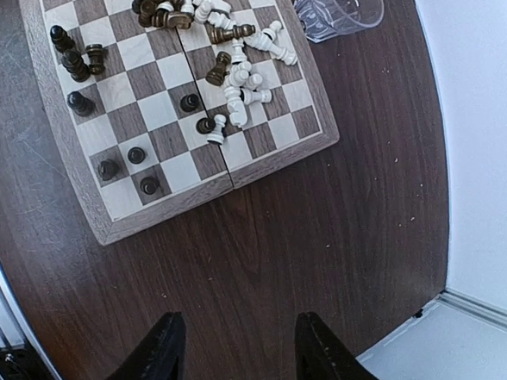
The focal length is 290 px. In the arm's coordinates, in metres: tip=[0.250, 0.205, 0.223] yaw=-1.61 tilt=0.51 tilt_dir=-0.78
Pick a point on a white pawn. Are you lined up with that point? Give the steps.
White pawn: at (216, 137)
Going straight down, the gripper lands at: (168, 222)
Gap right in the image ~ 0.044 m
Gap up in the image ~ 0.079 m
Image right, in the arm's axes = (cos(yaw), sin(yaw)) = (cos(-1.61), sin(-1.61)) = (-0.039, -0.999)
Image up, in the arm's axes = (-sin(yaw), cos(yaw)) = (0.999, -0.039)
Move = gap right * image right + gap up * image up = 0.044 * (-0.039, -0.999) + 0.079 * (0.999, -0.039) = (0.077, -0.047) m
New position = tip + move = (0.250, 0.205) + (0.077, -0.047) = (0.327, 0.158) m
Length of the move = sqrt(0.077**2 + (-0.047)**2) = 0.090 m
Lined up (within 0.02 m)? 0.090 >= 0.02, so no
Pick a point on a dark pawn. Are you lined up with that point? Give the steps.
Dark pawn: at (82, 105)
Going straight down, the gripper lands at: (168, 222)
Gap right in the image ~ -0.072 m
Gap up in the image ~ 0.104 m
Image right, in the arm's axes = (cos(yaw), sin(yaw)) = (cos(-1.61), sin(-1.61)) = (-0.039, -0.999)
Image up, in the arm's axes = (-sin(yaw), cos(yaw)) = (0.999, -0.039)
Move = gap right * image right + gap up * image up = -0.072 * (-0.039, -0.999) + 0.104 * (0.999, -0.039) = (0.107, 0.068) m
New position = tip + move = (0.250, 0.205) + (0.107, 0.068) = (0.357, 0.273) m
Length of the move = sqrt(0.107**2 + 0.068**2) = 0.127 m
Lined up (within 0.02 m)? 0.127 >= 0.02, so no
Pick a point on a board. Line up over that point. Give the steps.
Board: at (155, 65)
Going straight down, the gripper lands at: (168, 222)
Gap right in the image ~ -0.011 m
Gap up in the image ~ 0.149 m
Image right, in the arm's axes = (cos(yaw), sin(yaw)) = (cos(-1.61), sin(-1.61)) = (-0.039, -0.999)
Image up, in the arm's axes = (-sin(yaw), cos(yaw)) = (0.999, -0.039)
Move = gap right * image right + gap up * image up = -0.011 * (-0.039, -0.999) + 0.149 * (0.999, -0.039) = (0.149, 0.005) m
New position = tip + move = (0.250, 0.205) + (0.149, 0.005) = (0.399, 0.210) m
Length of the move = sqrt(0.149**2 + 0.005**2) = 0.149 m
Lined up before the move (within 0.02 m)? 0.149 >= 0.02, so no
